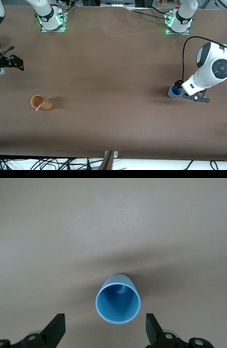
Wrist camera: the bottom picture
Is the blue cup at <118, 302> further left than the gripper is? No
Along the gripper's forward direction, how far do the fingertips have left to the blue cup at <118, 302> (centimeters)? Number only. 14.9
